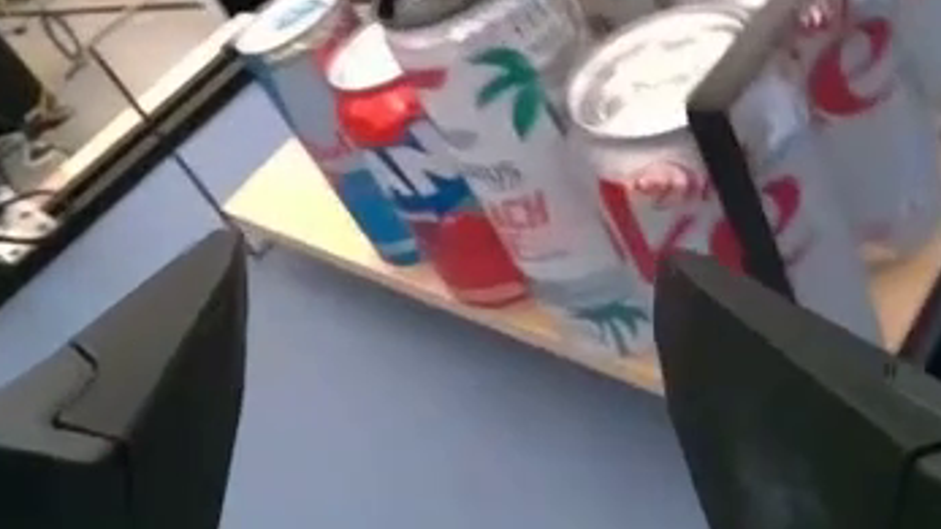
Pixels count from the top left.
claw tip to the shelf board at pixel (283,204) distance (inches) ... 17.2
the free can at pixel (633,82) camera distance (inches) ... 9.4
the red can at pixel (386,126) depth value (inches) ... 12.6
the free can at pixel (633,82) left-right relation to gripper ... right
